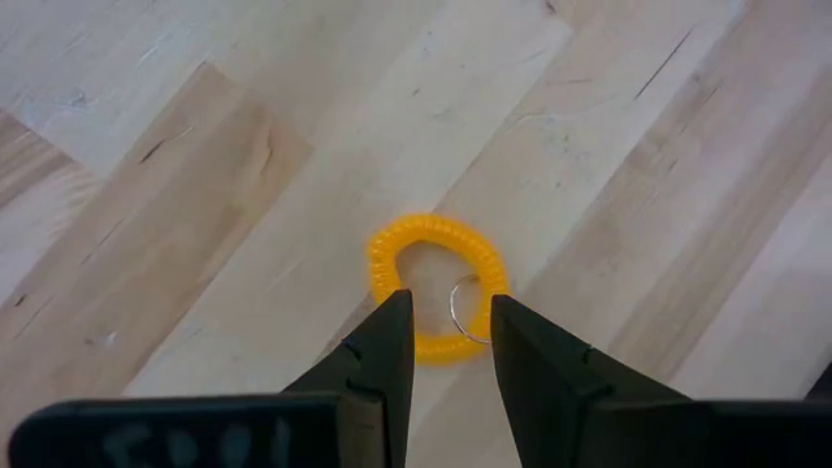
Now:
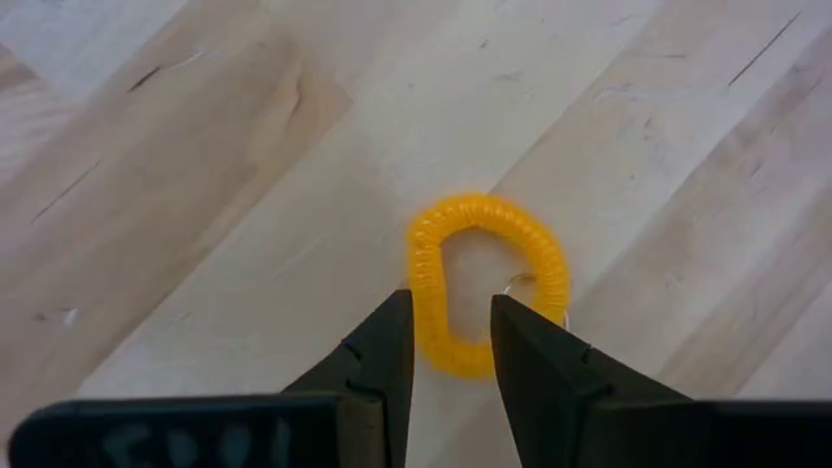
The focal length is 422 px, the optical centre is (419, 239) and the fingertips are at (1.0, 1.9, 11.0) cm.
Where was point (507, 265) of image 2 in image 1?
[454, 269]
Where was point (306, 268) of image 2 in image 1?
[288, 286]
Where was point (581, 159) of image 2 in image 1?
[510, 175]
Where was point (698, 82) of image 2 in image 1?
[607, 99]
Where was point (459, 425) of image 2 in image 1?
[429, 410]
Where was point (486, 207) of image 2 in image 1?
[427, 224]
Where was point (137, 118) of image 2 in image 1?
[148, 182]
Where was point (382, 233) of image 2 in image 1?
[346, 252]
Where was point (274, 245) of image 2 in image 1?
[262, 269]
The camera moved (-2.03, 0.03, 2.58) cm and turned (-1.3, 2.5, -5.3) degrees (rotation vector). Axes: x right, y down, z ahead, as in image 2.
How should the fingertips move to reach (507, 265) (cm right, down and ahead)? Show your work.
Same point in image 1: (454, 269)
Lens distortion: small
With the camera's turn undone = (454, 269) rotated by (1.3, -2.5, 5.3) degrees = (433, 262)
Parallax in x = 433 - 507 = -74 px
Pixels from centre = 433 - 419 = 14 px
Depth = (focal length × move right - pixels from centre × move ahead) / parallax = (422 × (-2.03) - 14 × 2.58) / (-74) = (-856.66 - 36.12) / (-74) = -892.78 / (-74) = 12.1 cm
Right of the camera = (x - centre x) × depth / focal length = (507 - 419) × 12.1 / 422 = 2.5 cm
Down from the camera = (y - centre y) × depth / focal length = (265 - 239) × 12.1 / 422 = 0.7 cm
From the fingertips = (right, down, depth) - fingertips = (2.5, 0.7, 12.1) - (1.0, 1.9, 11.0) = (1.5, -1.2, 1.1) cm
Is that point where the fingertips would close? maybe
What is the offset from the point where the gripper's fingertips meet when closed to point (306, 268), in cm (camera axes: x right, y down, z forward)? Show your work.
Same point in image 1: (288, 286)
Lens distortion: small
With the camera's turn undone = (288, 286) rotated by (1.3, -2.5, 5.3) degrees = (264, 264)
Parallax in x = 264 - 306 = -42 px
Pixels from centre = 264 - 419 = -155 px
Depth = (focal length × move right - pixels from centre × move ahead) / parallax = (422 × (-2.03) - (-155) × 2.58) / (-42) = (-856.66 - (-399.9)) / (-42) = -456.76 / (-42) = 10.9 cm
Right of the camera = (x - centre x) × depth / focal length = (306 - 419) × 10.9 / 422 = -2.9 cm
Down from the camera = (y - centre y) × depth / focal length = (268 - 239) × 10.9 / 422 = 0.7 cm
From the fingertips = (right, down, depth) - fingertips = (-2.9, 0.7, 10.9) - (1.0, 1.9, 11.0) = (-3.9, -1.2, -0.1) cm
Is that point where the fingertips would close? maybe
